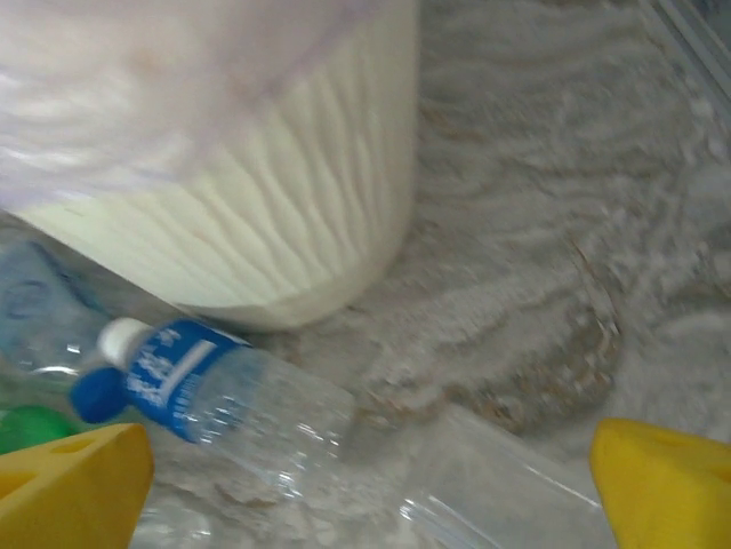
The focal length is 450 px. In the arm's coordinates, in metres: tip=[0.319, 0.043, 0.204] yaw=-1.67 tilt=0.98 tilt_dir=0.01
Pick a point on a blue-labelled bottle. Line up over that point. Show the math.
Blue-labelled bottle: at (232, 399)
Spot straight below the gripper: (426, 499)
Offset right in the picture ≈ -0.091 m
Offset up in the picture ≈ 0.044 m
Picture right, in the arm's axes = (cos(yaw), sin(yaw)) = (cos(-1.67), sin(-1.67)) = (-0.099, -0.995)
Picture up, in the arm's axes = (-sin(yaw), cos(yaw)) = (0.995, -0.099)
Move = offset right · picture right + offset up · picture up = -0.091 · (-0.099, -0.995) + 0.044 · (0.995, -0.099) = (0.053, 0.086) m
New position = tip + move = (0.319, 0.043) + (0.053, 0.086) = (0.372, 0.129) m
Length of the move = √(0.053² + 0.086²) = 0.101 m
Lined up before the move (within 0.02 m)? 0.101 ≥ 0.02, so no
